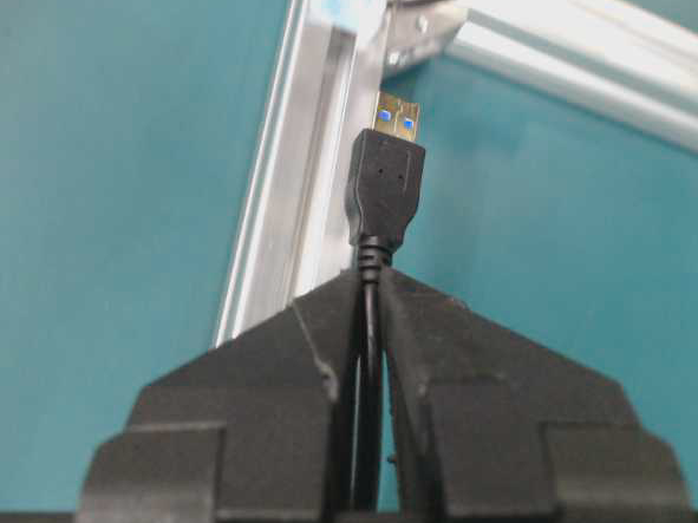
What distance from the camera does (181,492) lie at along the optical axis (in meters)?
0.07

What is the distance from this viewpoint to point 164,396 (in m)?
0.08

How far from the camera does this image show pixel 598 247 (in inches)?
11.04

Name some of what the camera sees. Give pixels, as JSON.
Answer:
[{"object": "wire", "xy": [385, 188]}]

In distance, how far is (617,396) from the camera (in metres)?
0.08

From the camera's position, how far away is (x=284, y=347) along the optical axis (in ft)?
0.32

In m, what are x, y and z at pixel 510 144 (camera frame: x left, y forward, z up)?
(-0.059, 0.278, 0.042)

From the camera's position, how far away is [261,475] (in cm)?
6.9

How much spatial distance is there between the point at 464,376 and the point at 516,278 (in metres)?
0.18

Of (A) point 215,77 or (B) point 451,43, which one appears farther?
(B) point 451,43

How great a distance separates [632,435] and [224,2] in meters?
0.21

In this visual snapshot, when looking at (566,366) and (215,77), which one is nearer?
(566,366)

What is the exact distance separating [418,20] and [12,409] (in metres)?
0.17

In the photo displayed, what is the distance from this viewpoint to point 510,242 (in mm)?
266

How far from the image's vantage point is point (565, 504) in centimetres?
6.7

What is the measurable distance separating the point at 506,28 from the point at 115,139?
0.13m

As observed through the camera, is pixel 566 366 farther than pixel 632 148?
No

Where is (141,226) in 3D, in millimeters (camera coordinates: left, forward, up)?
(60, 220, 10)
